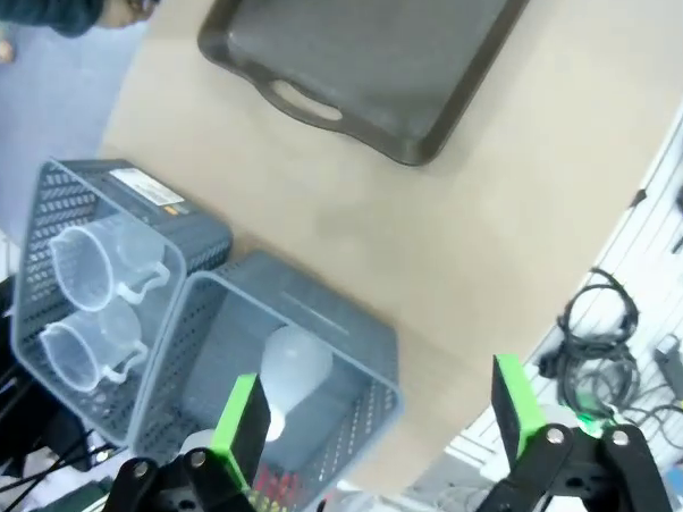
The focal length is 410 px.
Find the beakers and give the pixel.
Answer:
(89,260)

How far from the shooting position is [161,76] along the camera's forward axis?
432mm

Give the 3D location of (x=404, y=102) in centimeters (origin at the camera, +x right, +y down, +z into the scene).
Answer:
(6.4, -15.5, 39.4)

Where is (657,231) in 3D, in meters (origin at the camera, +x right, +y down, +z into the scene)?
(0.479, -0.039, 0.495)

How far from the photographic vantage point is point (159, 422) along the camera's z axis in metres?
0.492

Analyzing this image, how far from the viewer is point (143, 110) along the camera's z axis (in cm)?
44.7

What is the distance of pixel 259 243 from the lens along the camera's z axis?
1.533 ft

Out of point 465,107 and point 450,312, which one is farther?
point 450,312

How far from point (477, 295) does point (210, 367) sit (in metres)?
0.351

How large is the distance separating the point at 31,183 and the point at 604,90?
2173mm

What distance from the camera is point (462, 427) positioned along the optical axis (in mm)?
487

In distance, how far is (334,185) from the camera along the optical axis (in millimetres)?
434

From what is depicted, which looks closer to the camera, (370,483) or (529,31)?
(529,31)

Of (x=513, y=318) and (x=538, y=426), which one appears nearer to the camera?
(x=538, y=426)

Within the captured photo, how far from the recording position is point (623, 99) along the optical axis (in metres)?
0.350

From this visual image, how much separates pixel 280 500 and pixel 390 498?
1.403m

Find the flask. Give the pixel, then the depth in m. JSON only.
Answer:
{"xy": [294, 369], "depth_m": 0.415}

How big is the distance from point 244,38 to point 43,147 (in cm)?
171.0

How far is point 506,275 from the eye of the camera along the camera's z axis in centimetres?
42.6
